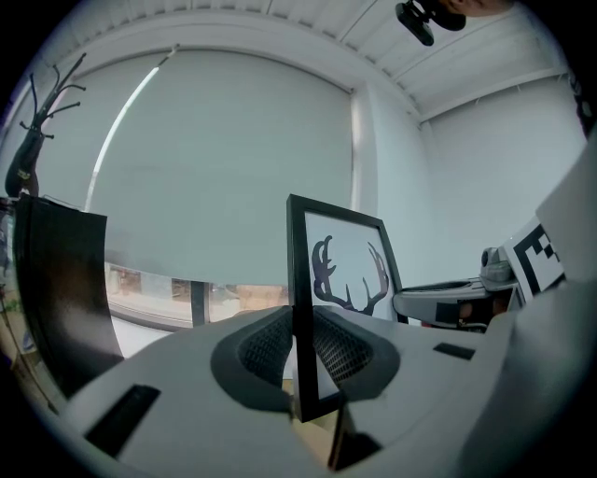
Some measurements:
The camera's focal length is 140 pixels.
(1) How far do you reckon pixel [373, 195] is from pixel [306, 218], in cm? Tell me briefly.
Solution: Measured point to point, pixel [373, 195] and pixel [306, 218] are 82.8 centimetres apart.
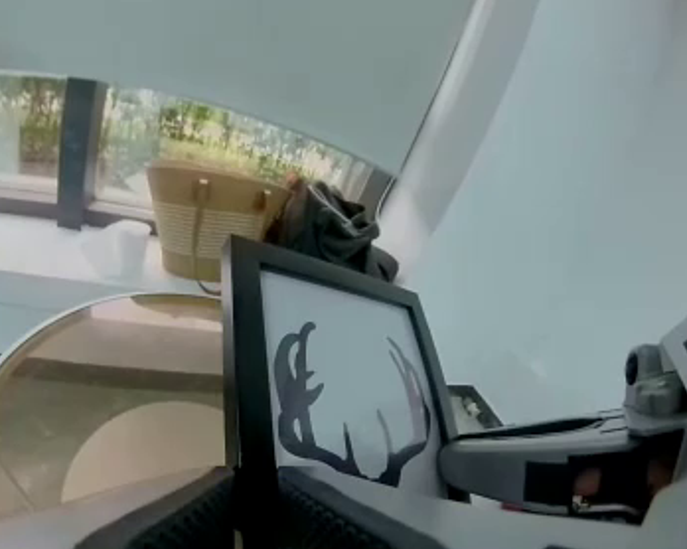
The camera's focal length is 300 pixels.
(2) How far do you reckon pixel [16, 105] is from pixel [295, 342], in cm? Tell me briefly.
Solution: Measured point to point, pixel [16, 105] and pixel [295, 342] are 106.9 centimetres apart.
